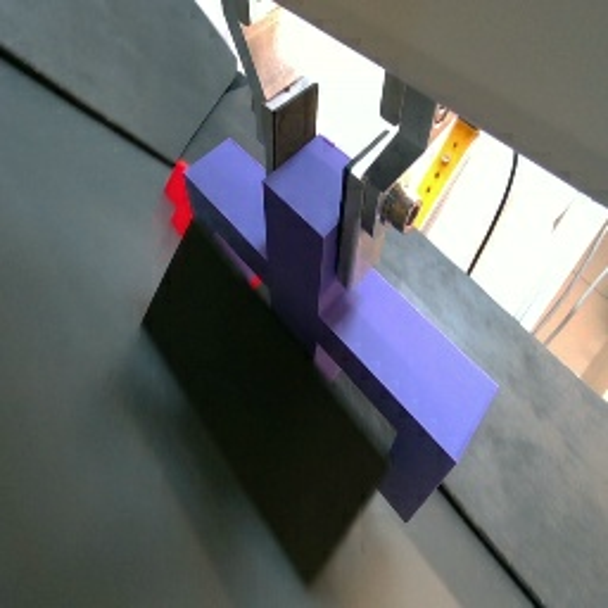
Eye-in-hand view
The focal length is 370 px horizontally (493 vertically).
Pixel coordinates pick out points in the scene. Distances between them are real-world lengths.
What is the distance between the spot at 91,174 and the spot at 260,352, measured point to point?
About 20.5 centimetres, straight-line.
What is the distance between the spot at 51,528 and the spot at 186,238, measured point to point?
About 10.7 centimetres, straight-line.
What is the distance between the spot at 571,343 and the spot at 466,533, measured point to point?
About 294.4 centimetres, straight-line.
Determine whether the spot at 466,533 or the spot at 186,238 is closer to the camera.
The spot at 186,238 is in front.
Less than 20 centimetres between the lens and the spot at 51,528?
yes
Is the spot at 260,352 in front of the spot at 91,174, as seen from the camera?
yes
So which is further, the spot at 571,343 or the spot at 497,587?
The spot at 571,343.
